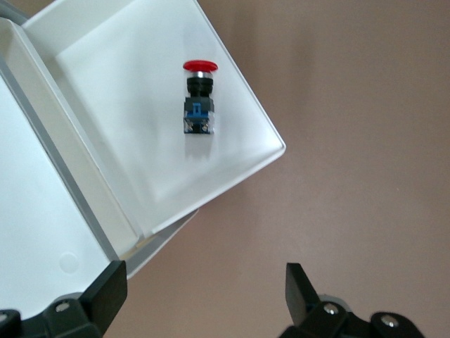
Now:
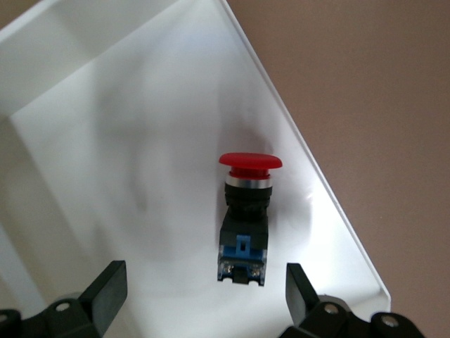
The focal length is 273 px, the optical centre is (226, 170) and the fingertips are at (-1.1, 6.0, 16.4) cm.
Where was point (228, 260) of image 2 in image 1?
[189, 119]
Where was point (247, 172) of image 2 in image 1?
[197, 69]
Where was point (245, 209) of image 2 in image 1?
[197, 89]
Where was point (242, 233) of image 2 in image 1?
[195, 102]
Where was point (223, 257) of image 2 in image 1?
[186, 117]
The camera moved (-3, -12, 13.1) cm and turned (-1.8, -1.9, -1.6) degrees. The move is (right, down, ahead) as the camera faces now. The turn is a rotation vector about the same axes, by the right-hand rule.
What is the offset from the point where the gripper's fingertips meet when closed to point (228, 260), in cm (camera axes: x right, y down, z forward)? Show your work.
Match in image 1: (189, 119)
Lens distortion: small
Corrected for the turn = (189, 119) rotated by (1.8, 1.9, 1.6) degrees = (200, 109)
Shift in y = 109 - 260 = -151 px
Pixels from centre = 109 - 170 = -61 px
Depth = (focal length * move down - pixels from centre * move ahead) / shift = (273 * (-12) - (-61) * 13.1) / (-151) = (-3276 - (-799.1)) / (-151) = -2476.9 / (-151) = 16.4 cm
Right of the camera = (x - centre x) * depth / focal length = (228 - 226) * 16.4 / 273 = 0.1 cm
Down from the camera = (y - centre y) * depth / focal length = (260 - 170) * 16.4 / 273 = 5.4 cm
Offset = (right, down, depth) - fingertips = (0.1, 5.4, 16.4) - (-1.1, 6.0, 16.4) = (1.2, -0.6, 0.0) cm
Would the fingertips close on that exact spot? yes
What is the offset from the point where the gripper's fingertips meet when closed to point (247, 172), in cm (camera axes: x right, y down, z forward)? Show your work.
Match in image 1: (197, 69)
Lens distortion: small
Corrected for the turn = (197, 69) rotated by (1.8, 1.9, 1.6) degrees = (209, 59)
Shift in y = 59 - 172 = -113 px
Pixels from centre = 59 - 170 = -111 px
Depth = (focal length * move down - pixels from centre * move ahead) / shift = (273 * (-12) - (-111) * 13.1) / (-113) = (-3276 - (-1454.1)) / (-113) = -1821.9 / (-113) = 16.1 cm
Right of the camera = (x - centre x) * depth / focal length = (247 - 226) * 16.1 / 273 = 1.2 cm
Down from the camera = (y - centre y) * depth / focal length = (172 - 170) * 16.1 / 273 = 0.1 cm
Offset = (right, down, depth) - fingertips = (1.2, 0.1, 16.1) - (-1.1, 6.0, 16.4) = (2.3, -5.9, -0.3) cm
Would the fingertips close on that exact spot? no
